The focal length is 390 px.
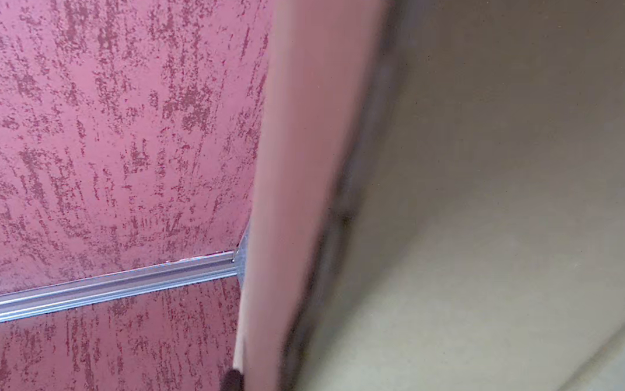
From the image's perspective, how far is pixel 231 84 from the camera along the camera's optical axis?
390 mm

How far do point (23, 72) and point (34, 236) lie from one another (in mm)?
295

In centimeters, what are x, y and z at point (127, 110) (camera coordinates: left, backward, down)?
(18.6, -36.2, -7.9)

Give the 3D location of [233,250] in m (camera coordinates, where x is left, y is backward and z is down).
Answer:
(0.164, -0.784, 0.102)

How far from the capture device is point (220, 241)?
2.404ft

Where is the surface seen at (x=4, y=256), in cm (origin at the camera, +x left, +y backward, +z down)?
(44.1, -50.2, 8.4)

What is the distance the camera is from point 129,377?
647mm

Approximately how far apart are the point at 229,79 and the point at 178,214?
0.883 ft

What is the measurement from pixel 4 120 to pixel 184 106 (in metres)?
0.17

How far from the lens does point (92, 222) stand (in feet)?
1.68

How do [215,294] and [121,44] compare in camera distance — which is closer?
[121,44]

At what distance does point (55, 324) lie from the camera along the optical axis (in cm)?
63.8

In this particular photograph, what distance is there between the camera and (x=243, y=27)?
336mm

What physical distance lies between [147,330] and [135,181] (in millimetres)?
339

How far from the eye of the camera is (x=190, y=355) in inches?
27.45

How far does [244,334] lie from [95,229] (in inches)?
20.83

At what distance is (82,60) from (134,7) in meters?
0.07

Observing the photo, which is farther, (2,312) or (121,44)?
(2,312)

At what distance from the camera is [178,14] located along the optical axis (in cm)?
29.8

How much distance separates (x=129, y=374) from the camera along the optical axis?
25.50 inches
